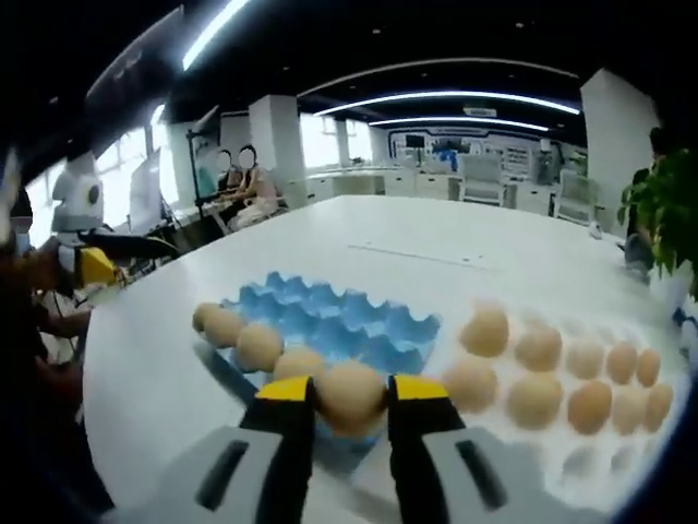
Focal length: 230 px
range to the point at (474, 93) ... 9.8 feet.
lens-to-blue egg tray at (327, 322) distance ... 0.7 feet.
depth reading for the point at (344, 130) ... 18.4 feet.
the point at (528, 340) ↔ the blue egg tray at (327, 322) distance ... 0.6 feet.
